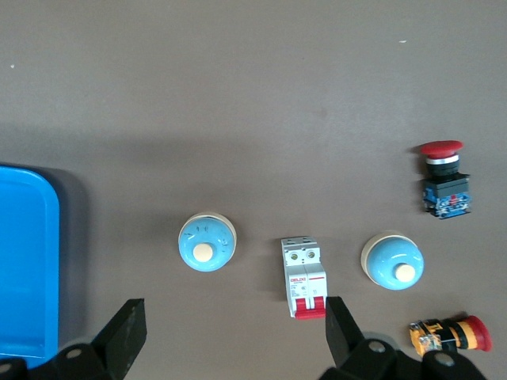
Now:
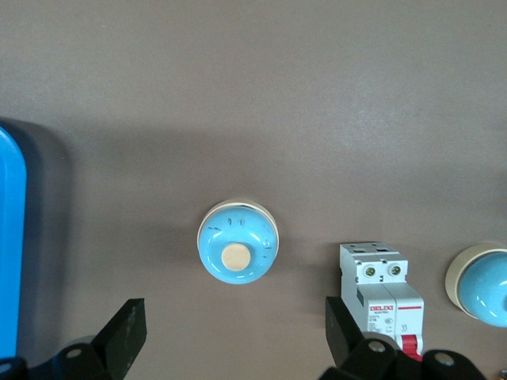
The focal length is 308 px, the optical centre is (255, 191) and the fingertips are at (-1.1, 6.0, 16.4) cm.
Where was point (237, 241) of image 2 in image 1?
[203, 241]
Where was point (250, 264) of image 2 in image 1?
[213, 257]
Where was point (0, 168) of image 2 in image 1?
[40, 202]
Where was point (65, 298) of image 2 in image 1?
[88, 293]
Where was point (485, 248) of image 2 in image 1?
[384, 235]
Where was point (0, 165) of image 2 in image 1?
[40, 200]
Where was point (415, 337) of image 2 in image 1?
[322, 298]
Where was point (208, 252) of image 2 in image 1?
[185, 250]
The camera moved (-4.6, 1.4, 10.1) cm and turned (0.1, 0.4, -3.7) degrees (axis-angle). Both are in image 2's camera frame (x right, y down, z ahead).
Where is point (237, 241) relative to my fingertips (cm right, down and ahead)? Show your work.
Match in image 1: (203, 241)
Lens distortion: small
Without the rotation = (203, 241) rotated by (-0.1, -0.4, 3.7) degrees = (198, 238)
Disparity in x = 198 - 237 = -39 px
Pixels from centre = 198 - 255 = -57 px
Depth = (focal length * move right - pixels from centre * move ahead) / disparity = (308 * (-4.6) - (-57) * 10.1) / (-39) = (-1416.8 - (-575.7)) / (-39) = -841.1 / (-39) = 21.6 cm
Right of the camera = (x - centre x) * depth / focal length = (237 - 255) * 21.6 / 308 = -1.3 cm
Down from the camera = (y - centre y) * depth / focal length = (241 - 191) * 21.6 / 308 = 3.5 cm
From the fingertips = (right, down, depth) - fingertips = (-1.3, 3.5, 21.6) - (-1.1, 6.0, 16.4) = (-0.2, -2.5, 5.2) cm
Between the fingers? no
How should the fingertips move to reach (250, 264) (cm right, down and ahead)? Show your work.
Match in image 1: (213, 257)
Lens distortion: small
Without the rotation = (213, 257) rotated by (-0.1, -0.4, 3.7) degrees = (207, 255)
Disparity in x = 207 - 250 = -43 px
Pixels from centre = 207 - 255 = -48 px
Depth = (focal length * move right - pixels from centre * move ahead) / disparity = (308 * (-4.6) - (-48) * 10.1) / (-43) = (-1416.8 - (-484.8)) / (-43) = -932 / (-43) = 21.7 cm
Right of the camera = (x - centre x) * depth / focal length = (250 - 255) * 21.7 / 308 = -0.4 cm
Down from the camera = (y - centre y) * depth / focal length = (264 - 191) * 21.7 / 308 = 5.1 cm
From the fingertips = (right, down, depth) - fingertips = (-0.4, 5.1, 21.7) - (-1.1, 6.0, 16.4) = (0.7, -0.9, 5.3) cm
Between the fingers? no
